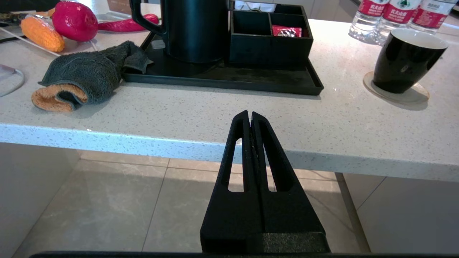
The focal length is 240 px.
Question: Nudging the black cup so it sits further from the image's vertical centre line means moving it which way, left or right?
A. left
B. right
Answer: B

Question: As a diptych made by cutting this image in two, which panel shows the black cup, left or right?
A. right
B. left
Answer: A

